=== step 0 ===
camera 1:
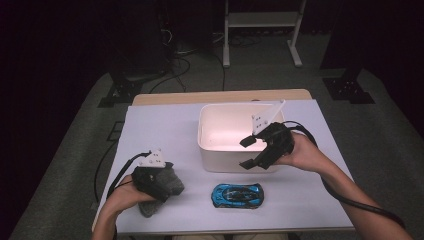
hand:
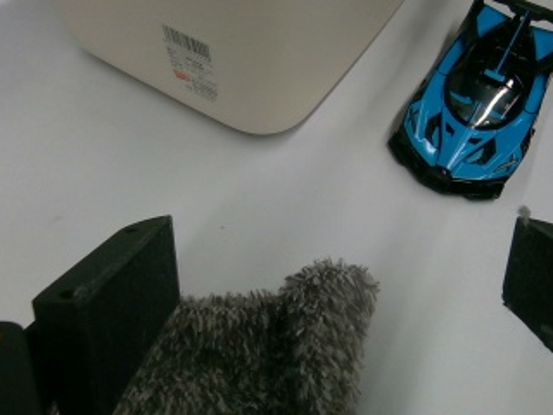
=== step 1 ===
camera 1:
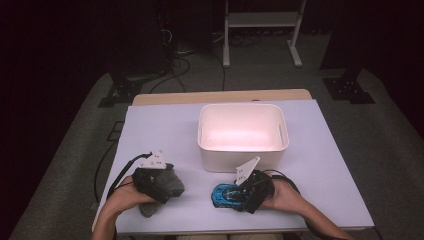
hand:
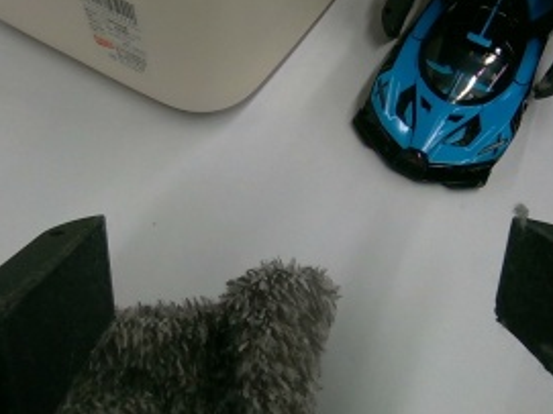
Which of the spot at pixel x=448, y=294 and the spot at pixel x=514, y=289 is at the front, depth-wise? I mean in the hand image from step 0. Closer: the spot at pixel x=514, y=289
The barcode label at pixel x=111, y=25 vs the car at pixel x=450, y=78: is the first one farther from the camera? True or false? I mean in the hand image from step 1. False
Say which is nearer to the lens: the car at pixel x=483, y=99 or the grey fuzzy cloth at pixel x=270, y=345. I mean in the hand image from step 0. The grey fuzzy cloth is nearer.
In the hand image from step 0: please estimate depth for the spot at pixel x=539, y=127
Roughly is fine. 223 millimetres from the camera.
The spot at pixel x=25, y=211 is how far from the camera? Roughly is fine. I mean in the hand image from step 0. The depth is 198 millimetres.
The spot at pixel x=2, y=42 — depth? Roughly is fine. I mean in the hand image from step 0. Maybe 258 millimetres.
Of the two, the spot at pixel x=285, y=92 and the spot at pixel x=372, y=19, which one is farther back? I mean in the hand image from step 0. The more distant is the spot at pixel x=372, y=19.
